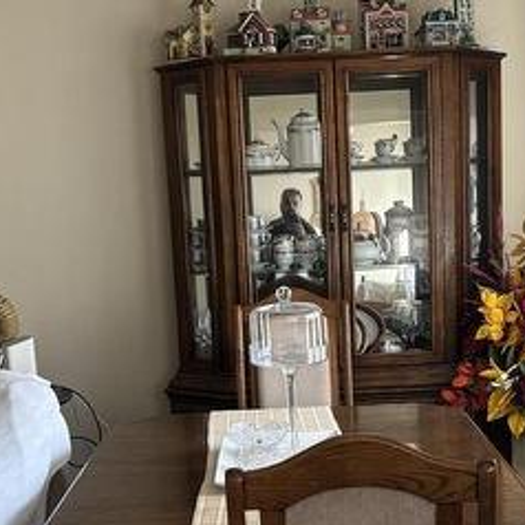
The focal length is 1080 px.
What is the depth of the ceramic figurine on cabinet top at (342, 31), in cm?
377.5
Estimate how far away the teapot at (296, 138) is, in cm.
372.1
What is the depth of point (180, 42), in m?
3.81
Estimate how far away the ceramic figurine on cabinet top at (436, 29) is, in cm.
372.3
